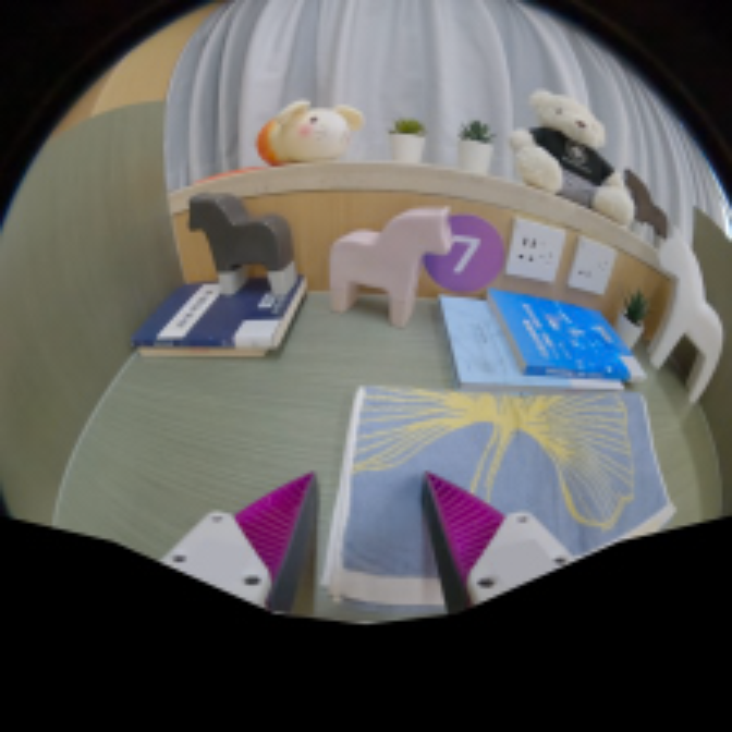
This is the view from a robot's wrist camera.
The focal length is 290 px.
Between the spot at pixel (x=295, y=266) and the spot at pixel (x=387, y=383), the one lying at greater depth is the spot at pixel (x=295, y=266).
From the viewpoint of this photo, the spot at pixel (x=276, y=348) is 322 mm away.
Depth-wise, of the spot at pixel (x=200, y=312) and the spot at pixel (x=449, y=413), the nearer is the spot at pixel (x=449, y=413).
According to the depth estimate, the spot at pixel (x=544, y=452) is 201 mm from the camera.
